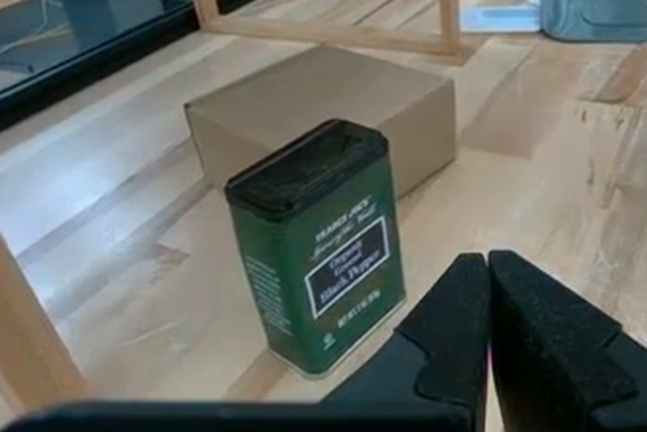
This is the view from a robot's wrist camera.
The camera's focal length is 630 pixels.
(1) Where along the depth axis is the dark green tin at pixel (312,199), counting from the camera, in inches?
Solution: 8.6 in.
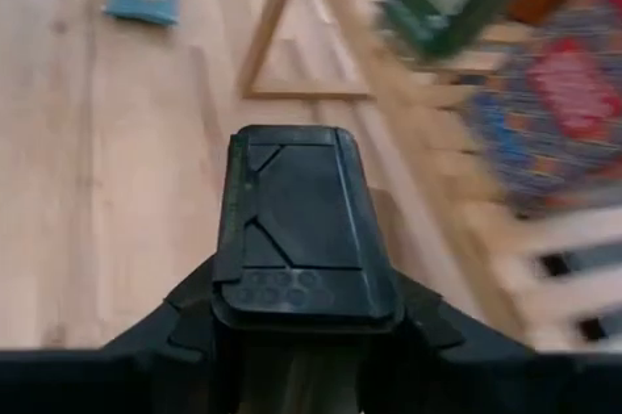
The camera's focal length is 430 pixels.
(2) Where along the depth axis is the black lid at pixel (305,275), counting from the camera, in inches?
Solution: 3.0 in.
